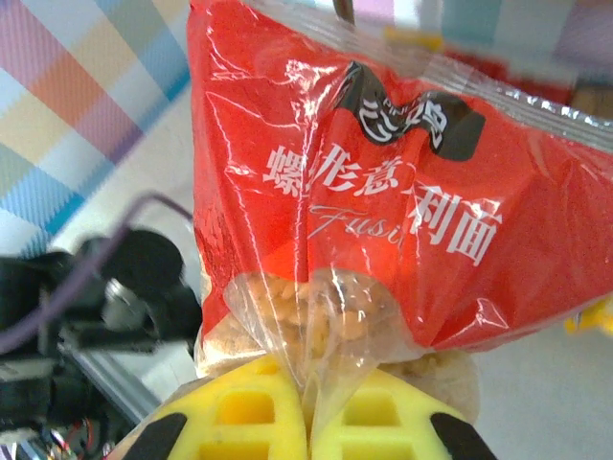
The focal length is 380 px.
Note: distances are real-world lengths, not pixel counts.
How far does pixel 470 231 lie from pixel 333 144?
4.0cm

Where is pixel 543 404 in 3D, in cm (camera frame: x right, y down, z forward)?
(24.7, 17.8, 38.2)

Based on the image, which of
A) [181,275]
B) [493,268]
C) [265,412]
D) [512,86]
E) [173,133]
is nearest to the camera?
[265,412]

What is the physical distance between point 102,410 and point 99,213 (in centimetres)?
32.5

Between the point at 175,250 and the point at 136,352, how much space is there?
111mm

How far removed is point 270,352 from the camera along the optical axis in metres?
0.080

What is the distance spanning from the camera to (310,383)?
0.072 meters

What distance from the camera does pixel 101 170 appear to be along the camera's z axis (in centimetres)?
73.1

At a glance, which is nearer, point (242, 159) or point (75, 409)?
point (242, 159)

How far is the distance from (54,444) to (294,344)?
56.8cm

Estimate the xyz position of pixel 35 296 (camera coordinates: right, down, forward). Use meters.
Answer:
(-0.198, 0.048, 0.277)

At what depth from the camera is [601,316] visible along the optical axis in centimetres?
32.4

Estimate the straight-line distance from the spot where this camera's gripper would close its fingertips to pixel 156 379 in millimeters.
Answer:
476

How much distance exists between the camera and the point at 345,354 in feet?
0.242

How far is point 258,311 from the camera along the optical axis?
0.271 feet

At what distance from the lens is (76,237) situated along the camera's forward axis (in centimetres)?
63.7

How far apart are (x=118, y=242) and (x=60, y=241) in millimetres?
478

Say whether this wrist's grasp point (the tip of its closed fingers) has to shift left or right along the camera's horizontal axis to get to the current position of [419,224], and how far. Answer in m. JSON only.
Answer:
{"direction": "right", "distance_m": 0.026}

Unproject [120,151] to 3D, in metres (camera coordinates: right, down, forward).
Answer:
(-0.363, -0.159, 0.747)

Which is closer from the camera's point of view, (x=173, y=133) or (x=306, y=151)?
(x=306, y=151)

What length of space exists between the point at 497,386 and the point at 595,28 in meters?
0.477

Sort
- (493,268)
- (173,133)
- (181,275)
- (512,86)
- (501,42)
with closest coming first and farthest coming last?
(493,268)
(181,275)
(512,86)
(501,42)
(173,133)

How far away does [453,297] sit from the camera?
0.281 feet

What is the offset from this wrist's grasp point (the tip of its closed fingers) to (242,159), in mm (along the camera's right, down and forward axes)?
(-17, -53, 4)

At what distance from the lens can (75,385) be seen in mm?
468

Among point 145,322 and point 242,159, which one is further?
point 145,322

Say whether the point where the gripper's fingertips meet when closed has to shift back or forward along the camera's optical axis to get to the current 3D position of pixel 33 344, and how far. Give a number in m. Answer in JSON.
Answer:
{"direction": "forward", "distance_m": 0.166}
